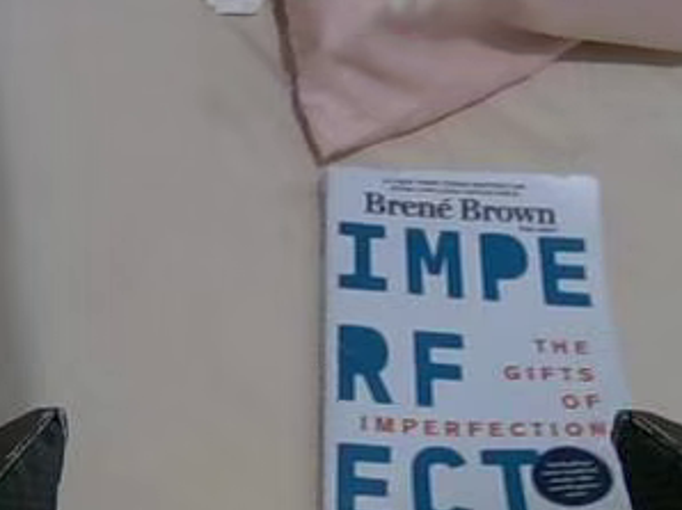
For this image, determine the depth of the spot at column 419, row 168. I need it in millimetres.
About 551 millimetres.
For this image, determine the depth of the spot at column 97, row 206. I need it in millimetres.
About 458 millimetres.
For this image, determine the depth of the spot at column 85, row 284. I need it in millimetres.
About 436 millimetres.
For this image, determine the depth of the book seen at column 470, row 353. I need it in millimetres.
About 473 millimetres.
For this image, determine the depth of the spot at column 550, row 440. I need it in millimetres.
About 448 millimetres.
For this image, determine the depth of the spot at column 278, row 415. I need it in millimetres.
About 439 millimetres.
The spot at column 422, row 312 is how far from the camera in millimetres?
About 483 millimetres.
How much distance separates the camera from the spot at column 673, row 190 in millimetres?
About 623 millimetres.
